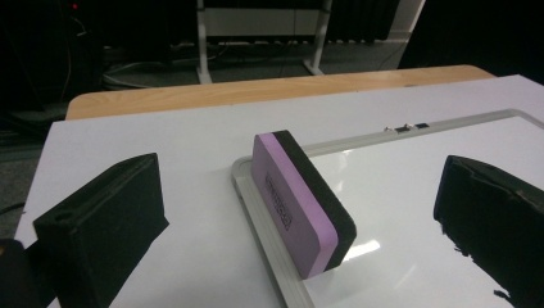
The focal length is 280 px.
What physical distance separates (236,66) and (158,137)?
1.740m

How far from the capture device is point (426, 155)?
1.020 feet

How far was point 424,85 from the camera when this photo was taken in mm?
512

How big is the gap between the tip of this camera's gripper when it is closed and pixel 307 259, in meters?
0.089

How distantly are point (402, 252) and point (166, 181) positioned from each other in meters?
0.209

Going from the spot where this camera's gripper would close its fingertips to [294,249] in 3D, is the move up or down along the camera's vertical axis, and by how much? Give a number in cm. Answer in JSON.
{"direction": "down", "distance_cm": 5.9}

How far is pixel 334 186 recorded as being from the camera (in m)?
0.260

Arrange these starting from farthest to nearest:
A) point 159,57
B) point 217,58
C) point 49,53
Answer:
point 217,58
point 159,57
point 49,53

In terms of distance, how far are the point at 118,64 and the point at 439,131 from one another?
6.282 feet

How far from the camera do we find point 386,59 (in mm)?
2392

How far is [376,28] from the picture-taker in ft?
8.034

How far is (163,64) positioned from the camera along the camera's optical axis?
1.803m

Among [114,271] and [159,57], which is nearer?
[114,271]

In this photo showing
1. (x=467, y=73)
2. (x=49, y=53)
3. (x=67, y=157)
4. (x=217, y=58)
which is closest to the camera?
(x=67, y=157)

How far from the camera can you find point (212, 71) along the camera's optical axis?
183.4 centimetres

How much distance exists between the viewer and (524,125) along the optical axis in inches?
15.36

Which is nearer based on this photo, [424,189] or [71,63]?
[424,189]

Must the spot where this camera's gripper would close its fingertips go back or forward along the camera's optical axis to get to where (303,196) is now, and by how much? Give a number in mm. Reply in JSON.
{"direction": "forward", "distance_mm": 67}

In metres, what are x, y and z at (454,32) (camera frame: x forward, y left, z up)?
(1.133, -0.750, 0.499)

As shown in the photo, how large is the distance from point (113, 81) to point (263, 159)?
1703 mm

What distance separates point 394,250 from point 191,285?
0.153m

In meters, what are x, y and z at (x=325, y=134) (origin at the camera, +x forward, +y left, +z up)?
(0.334, -0.064, 0.024)

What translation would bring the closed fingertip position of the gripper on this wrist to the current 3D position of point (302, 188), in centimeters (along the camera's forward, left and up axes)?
(7.3, -1.1, -1.5)

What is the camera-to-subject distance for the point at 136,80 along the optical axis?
1642 mm

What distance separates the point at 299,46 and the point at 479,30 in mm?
1474

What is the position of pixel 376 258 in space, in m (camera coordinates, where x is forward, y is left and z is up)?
(0.209, -0.079, -0.079)
